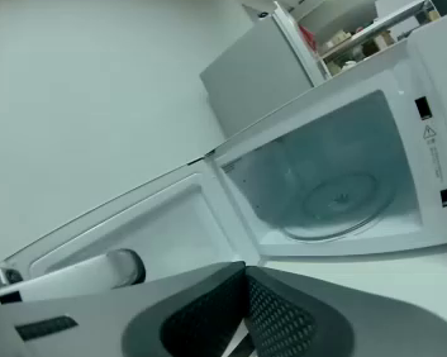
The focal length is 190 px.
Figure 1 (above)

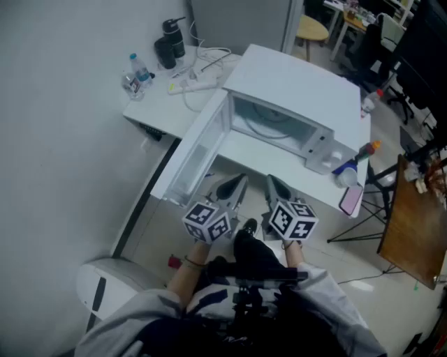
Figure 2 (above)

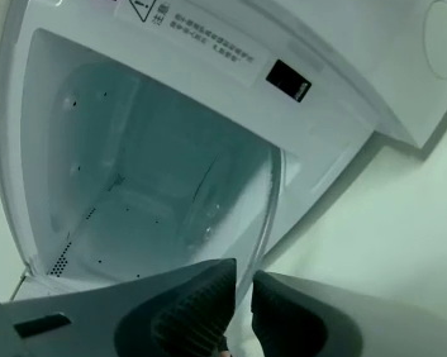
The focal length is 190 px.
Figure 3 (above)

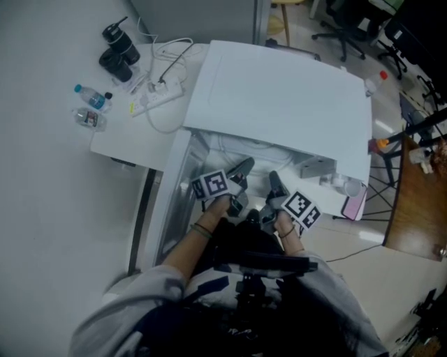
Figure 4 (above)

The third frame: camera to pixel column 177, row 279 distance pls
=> 8.2cm
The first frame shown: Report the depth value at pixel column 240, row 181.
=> 38.7cm
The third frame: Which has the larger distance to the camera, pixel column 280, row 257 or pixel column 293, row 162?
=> pixel column 280, row 257
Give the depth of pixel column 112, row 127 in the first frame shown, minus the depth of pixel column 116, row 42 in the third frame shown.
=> 69.0cm
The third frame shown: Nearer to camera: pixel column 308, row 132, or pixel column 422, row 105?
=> pixel column 422, row 105
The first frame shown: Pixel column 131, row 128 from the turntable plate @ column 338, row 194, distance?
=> 84.1cm
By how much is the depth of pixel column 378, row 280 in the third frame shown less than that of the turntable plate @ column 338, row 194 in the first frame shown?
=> 29.9cm
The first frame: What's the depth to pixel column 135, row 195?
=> 27.8cm
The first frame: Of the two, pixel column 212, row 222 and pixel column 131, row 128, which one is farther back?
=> pixel column 131, row 128
